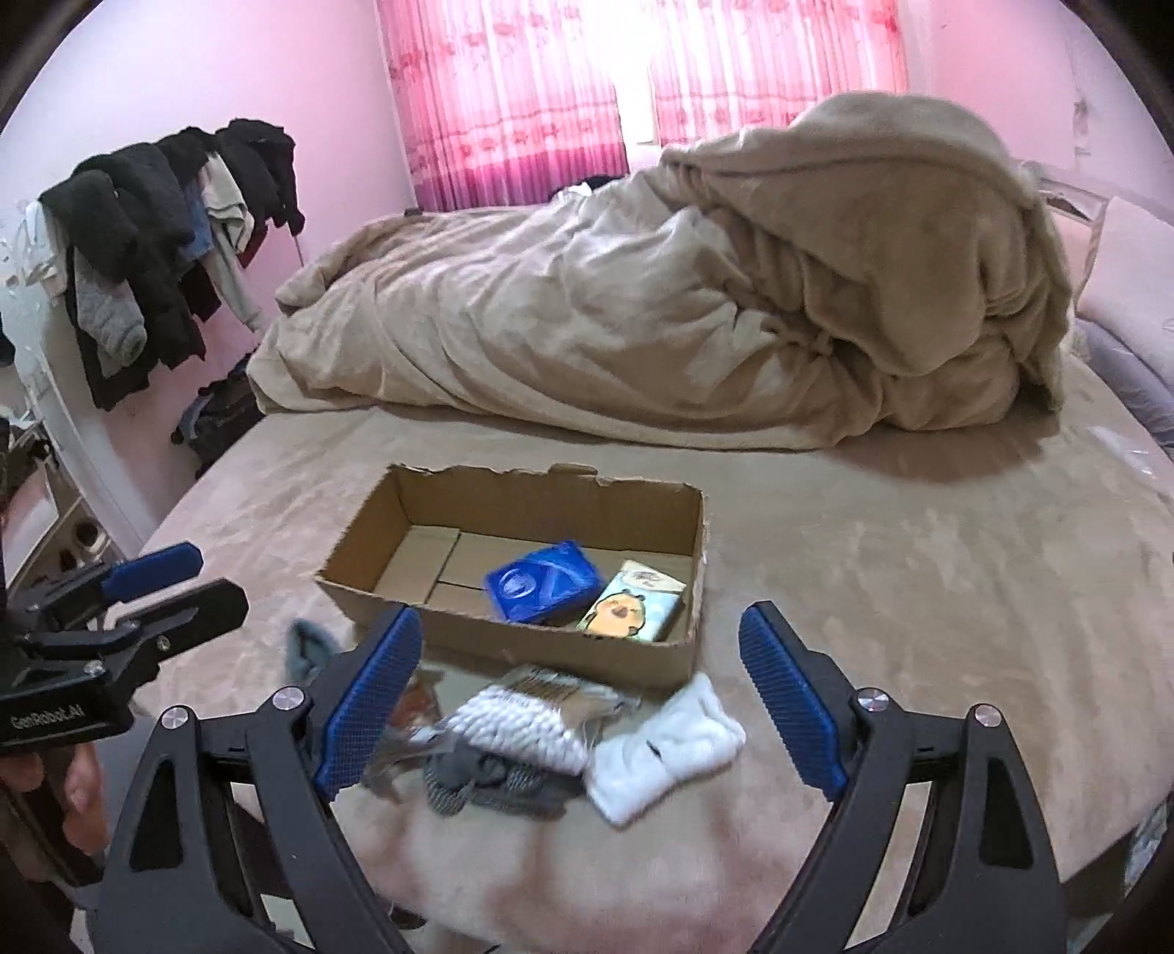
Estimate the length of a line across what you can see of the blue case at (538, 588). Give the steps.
Physical size: about 7.3 cm
Opposite edges: (494, 604), (595, 568)
Apparent size = sqrt((595 - 494)^2 + (604 - 568)^2) = 107 px
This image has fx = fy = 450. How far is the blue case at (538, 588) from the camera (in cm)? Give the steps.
Depth = focal length * physical size / apparent size = 450 * 7.3 / 107 = 30.7 cm
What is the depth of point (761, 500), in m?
0.382
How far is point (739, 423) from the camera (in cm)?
44.0
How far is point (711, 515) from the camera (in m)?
0.377
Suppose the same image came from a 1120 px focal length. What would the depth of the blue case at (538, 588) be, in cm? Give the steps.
Depth = focal length * physical size / apparent size = 1120 * 7.3 / 107 = 76.4 cm
